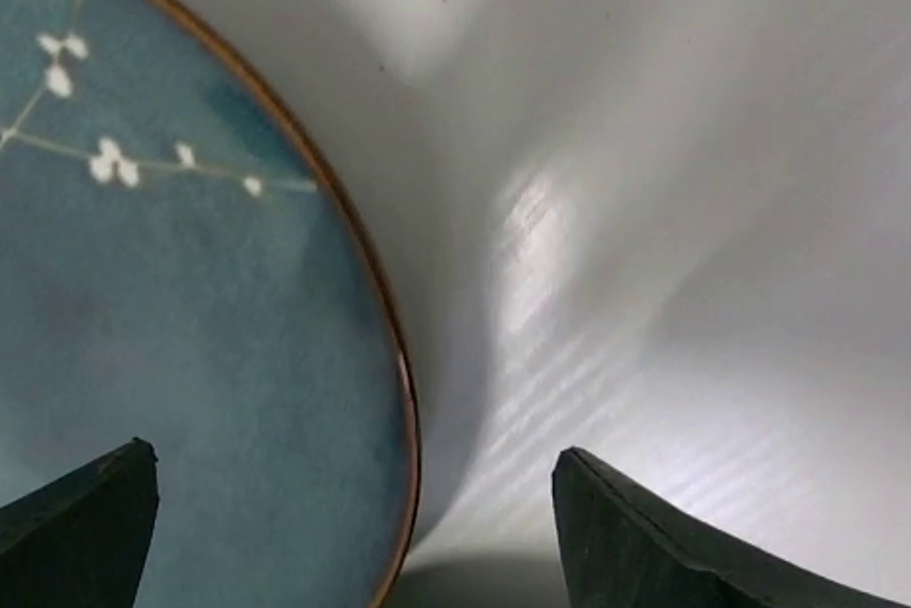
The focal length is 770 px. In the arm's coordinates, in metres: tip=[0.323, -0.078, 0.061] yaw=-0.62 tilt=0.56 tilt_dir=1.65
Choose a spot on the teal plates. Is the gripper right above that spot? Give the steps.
Teal plates: at (357, 471)
Going straight down, the gripper lands at: (390, 417)
Gap right in the image ≈ -0.009 m
Gap up in the image ≈ -0.019 m
Image right, in the arm's axes = (cos(yaw), sin(yaw)) = (cos(-0.62), sin(-0.62)) = (0.814, -0.581)
Image up, in the arm's axes = (-sin(yaw), cos(yaw)) = (0.581, 0.814)
Move = gap right * image right + gap up * image up = -0.009 * (0.814, -0.581) + (-0.019) * (0.581, 0.814) = (-0.018, -0.010) m
New position = tip + move = (0.323, -0.078) + (-0.018, -0.010) = (0.305, -0.088) m
Length of the move = sqrt((-0.018)^2 + (-0.010)^2) = 0.021 m
Lined up (within 0.02 m)? 0.021 >= 0.02, so no
